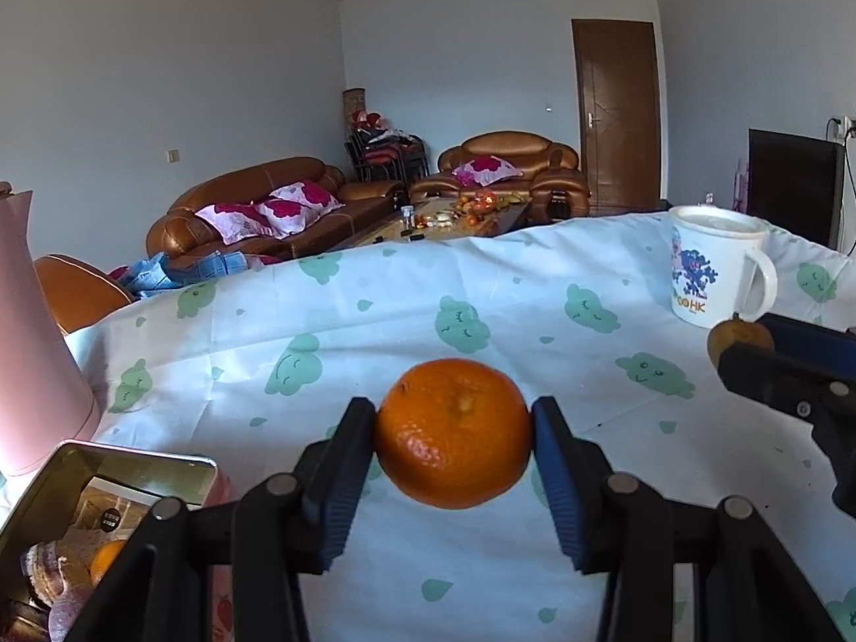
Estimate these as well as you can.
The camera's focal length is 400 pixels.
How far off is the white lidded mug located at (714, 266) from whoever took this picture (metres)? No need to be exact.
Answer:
I'd estimate 0.29 metres.
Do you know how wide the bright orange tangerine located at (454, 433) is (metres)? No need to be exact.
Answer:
0.04 metres or so.
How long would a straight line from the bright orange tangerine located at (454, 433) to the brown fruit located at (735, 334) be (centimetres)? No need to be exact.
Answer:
It's about 11 centimetres.
